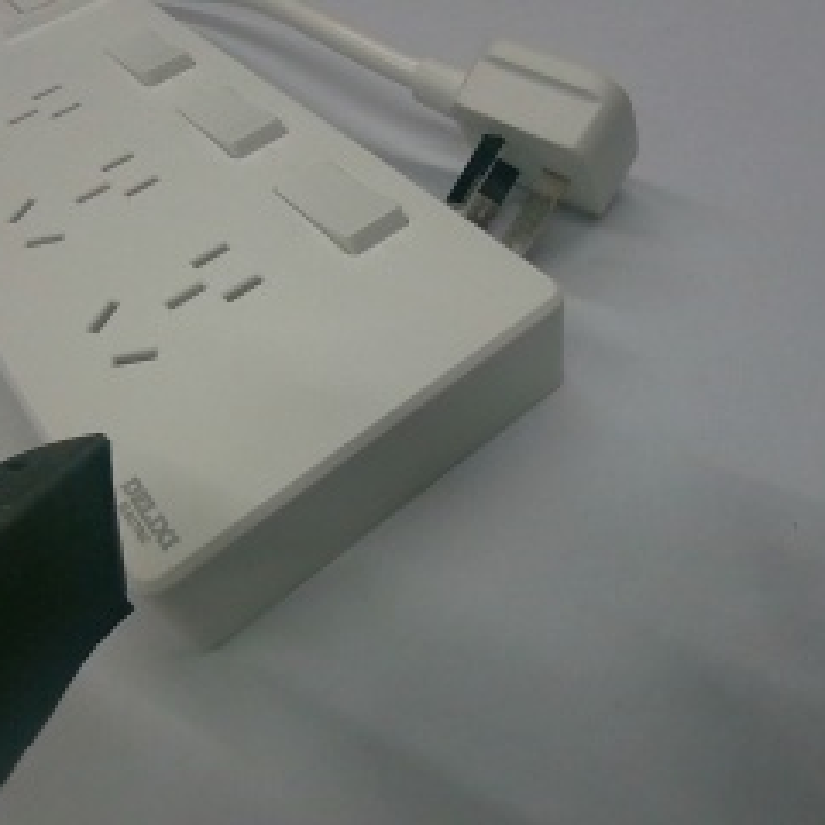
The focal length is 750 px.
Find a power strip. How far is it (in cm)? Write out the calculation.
Position in the image: (245, 311)
Endpoints: (4, 367), (358, 149)
Apparent span = √((358 − 4)² + (367 − 149)²) = 416 px
Real span ≈ 8.2 cm
Depth = focal length × real span / apparent span = 750 × 8.2 / 416 = 14.8 cm
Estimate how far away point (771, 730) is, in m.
0.11
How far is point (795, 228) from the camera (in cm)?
16.6
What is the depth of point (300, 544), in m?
0.12
